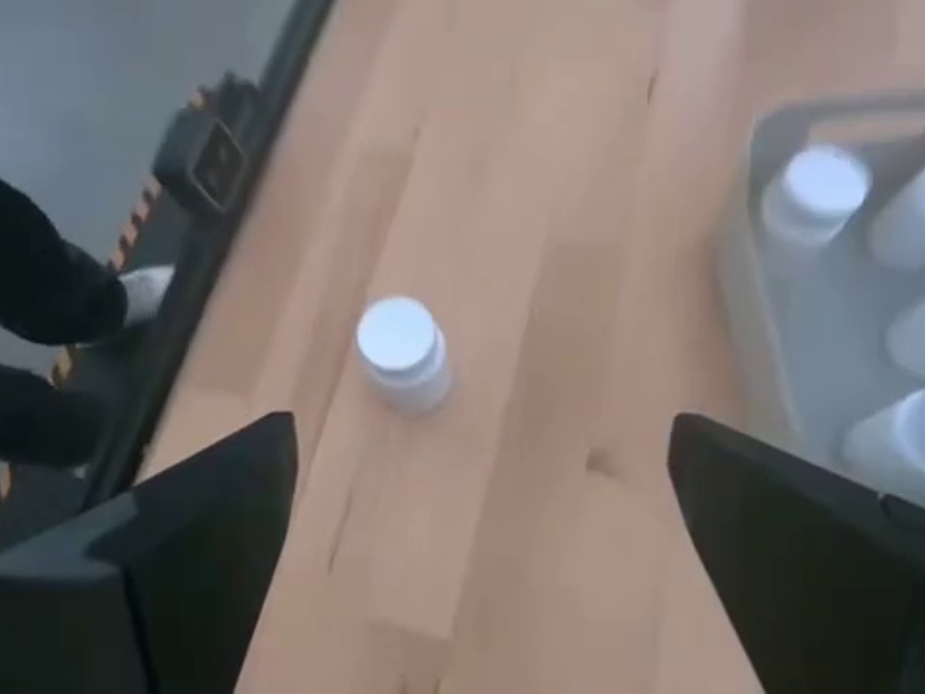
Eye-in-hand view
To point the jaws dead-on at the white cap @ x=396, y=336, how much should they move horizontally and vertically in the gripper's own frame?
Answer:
Left 0.028 meters, then down 0.040 meters.
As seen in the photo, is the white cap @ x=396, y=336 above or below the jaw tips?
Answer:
Above.
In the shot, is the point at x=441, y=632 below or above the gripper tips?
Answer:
Below.
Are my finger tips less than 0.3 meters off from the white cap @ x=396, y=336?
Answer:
Yes.
